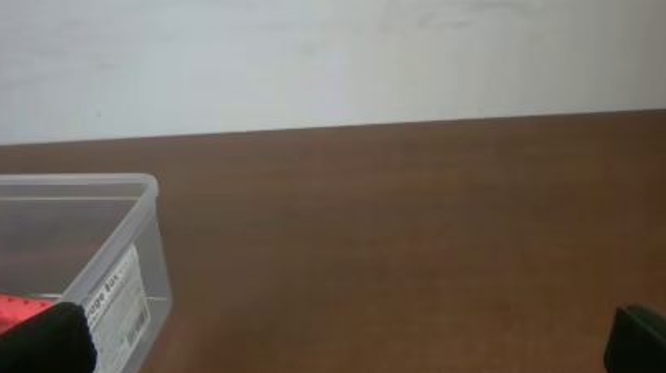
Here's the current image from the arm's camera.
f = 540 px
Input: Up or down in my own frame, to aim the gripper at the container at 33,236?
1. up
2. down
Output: 2. down
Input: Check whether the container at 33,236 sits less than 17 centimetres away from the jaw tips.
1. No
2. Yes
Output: 1. No
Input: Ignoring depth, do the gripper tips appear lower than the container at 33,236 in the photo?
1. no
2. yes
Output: 2. yes
